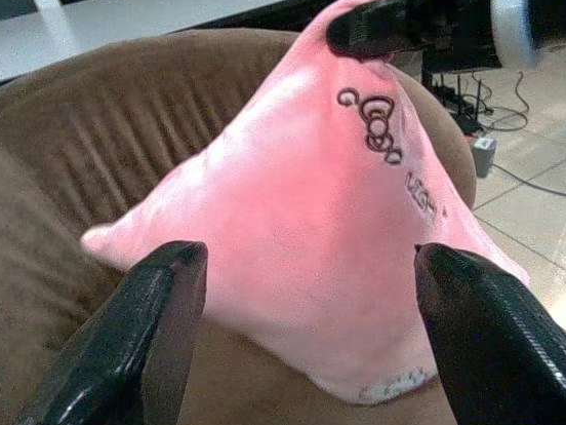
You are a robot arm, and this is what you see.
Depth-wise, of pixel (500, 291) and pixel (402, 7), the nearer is pixel (500, 291).
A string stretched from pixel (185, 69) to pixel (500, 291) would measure 68.5 centimetres.
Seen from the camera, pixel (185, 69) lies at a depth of 68.1 centimetres.
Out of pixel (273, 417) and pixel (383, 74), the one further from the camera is pixel (273, 417).
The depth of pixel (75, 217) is 61.5 centimetres.
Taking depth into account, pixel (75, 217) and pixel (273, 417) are 40.1 centimetres apart.
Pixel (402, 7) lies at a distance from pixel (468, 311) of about 20.4 centimetres.
